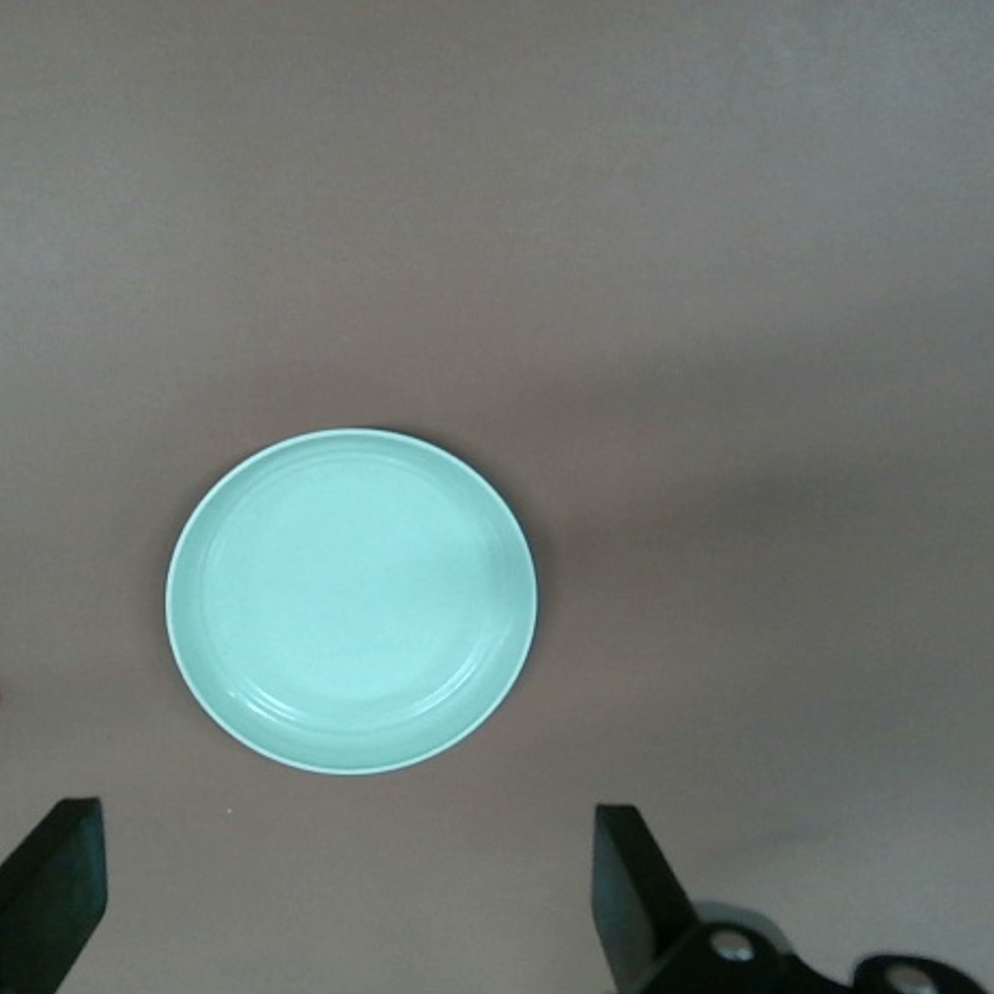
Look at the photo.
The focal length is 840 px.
How about the blue plate at (351, 579), does it exceed 10 inches across? True or false? false
